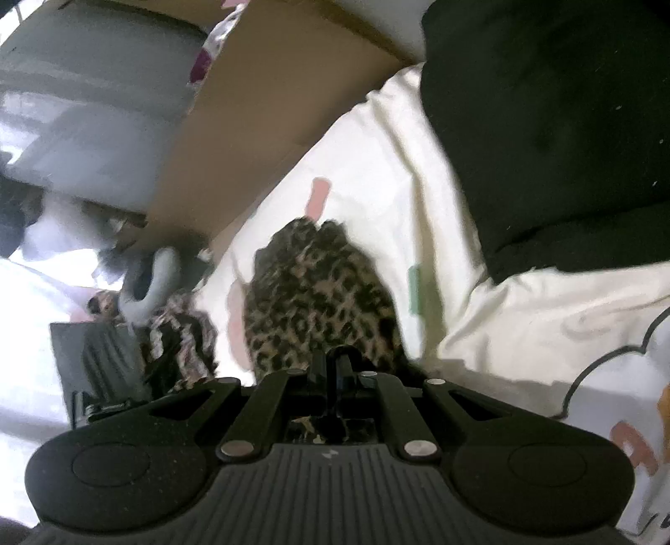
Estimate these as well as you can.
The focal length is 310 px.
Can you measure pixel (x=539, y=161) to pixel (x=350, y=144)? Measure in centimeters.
25.4

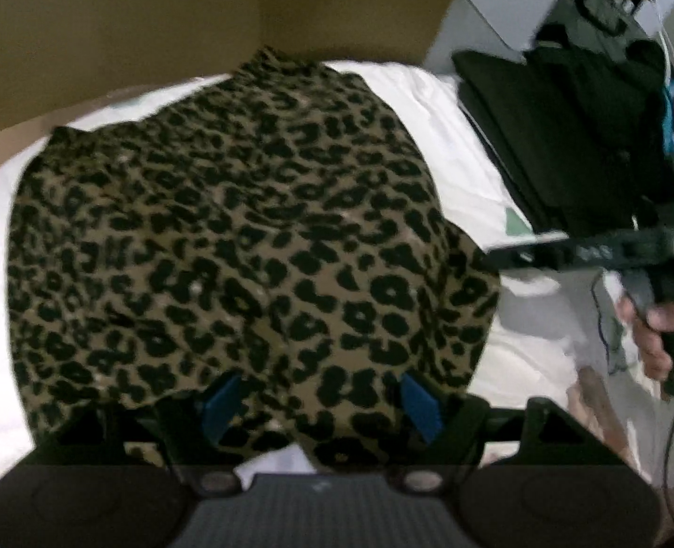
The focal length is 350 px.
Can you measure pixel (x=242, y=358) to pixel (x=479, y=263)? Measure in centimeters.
18.0

